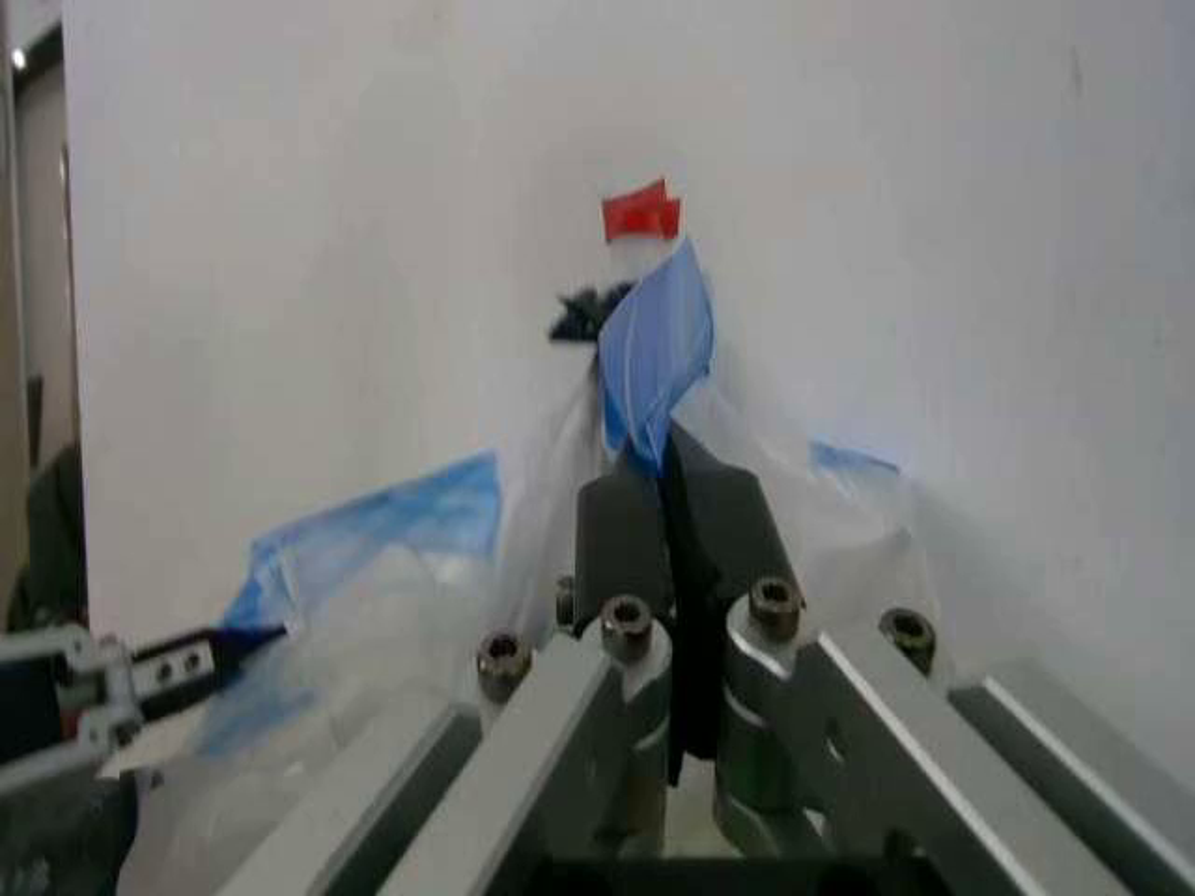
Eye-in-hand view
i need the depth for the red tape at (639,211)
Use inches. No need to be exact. 18 inches
